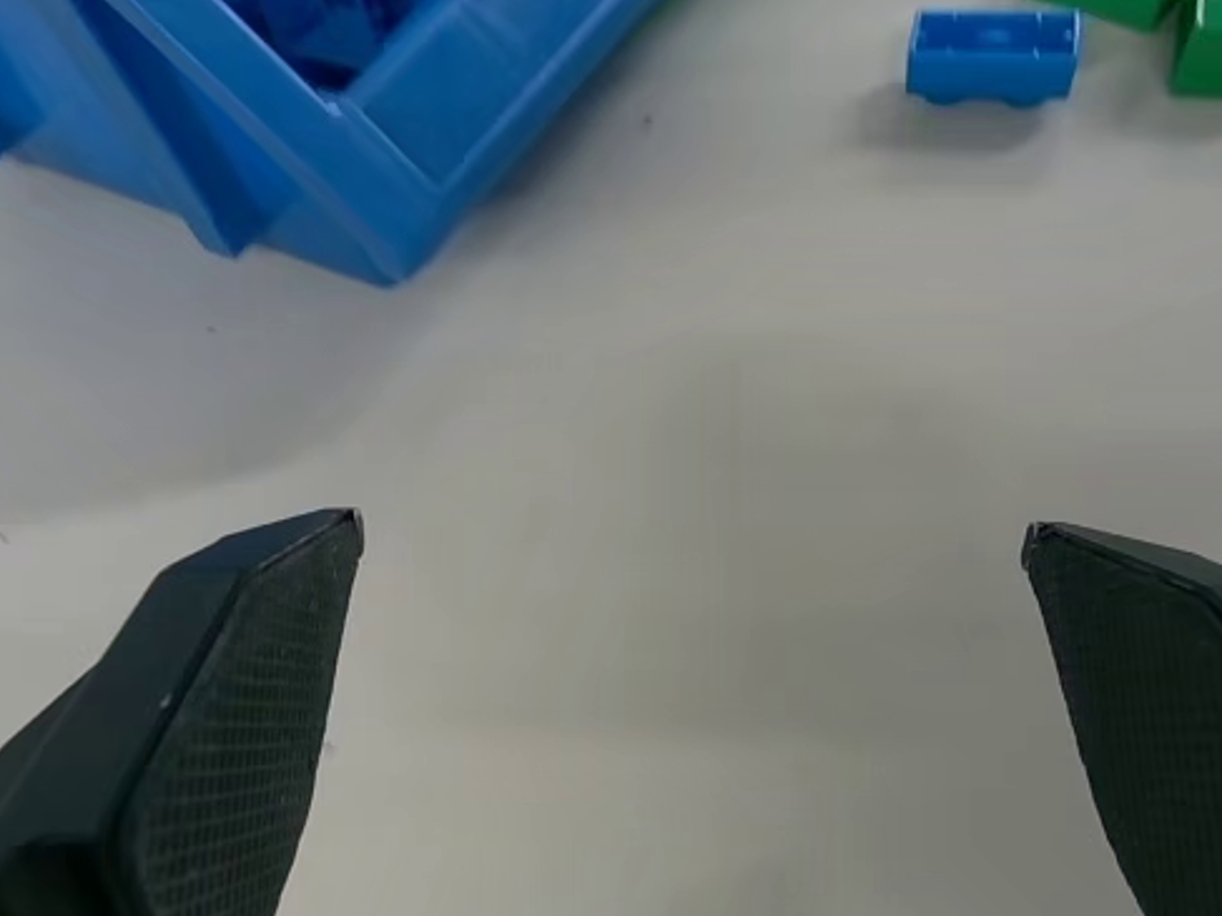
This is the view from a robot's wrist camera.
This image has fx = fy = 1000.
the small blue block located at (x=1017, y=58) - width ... 17 mm
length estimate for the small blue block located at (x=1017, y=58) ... 32 mm
